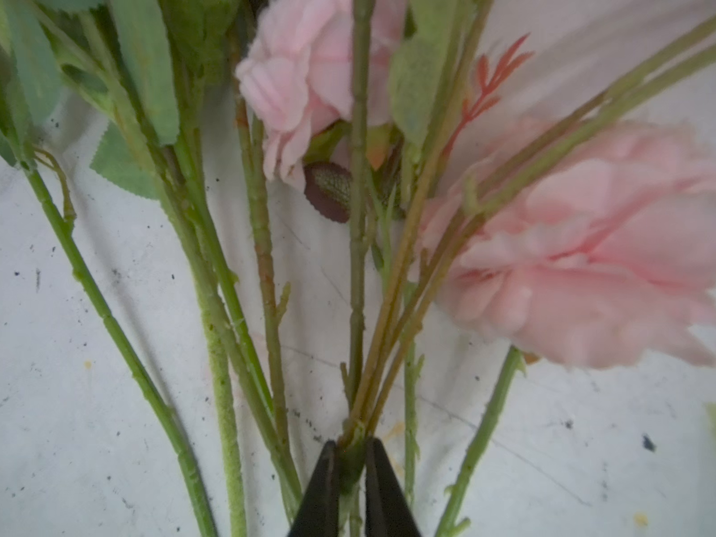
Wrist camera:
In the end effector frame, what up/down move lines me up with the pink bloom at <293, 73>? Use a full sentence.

According to the wrist camera, the pink bloom at <293, 73> sits relative to the claw's center line at 0.10 m up.

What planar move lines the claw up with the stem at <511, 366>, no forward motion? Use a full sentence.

Along its own axes, the gripper should go toward the stem at <511, 366> by 0.06 m to the right and 0.01 m up.

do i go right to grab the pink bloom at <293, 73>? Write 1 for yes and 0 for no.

0

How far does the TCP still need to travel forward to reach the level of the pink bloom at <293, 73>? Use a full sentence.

Along the tool axis, the pink bloom at <293, 73> sits beyond the tool tip by 0.03 m.

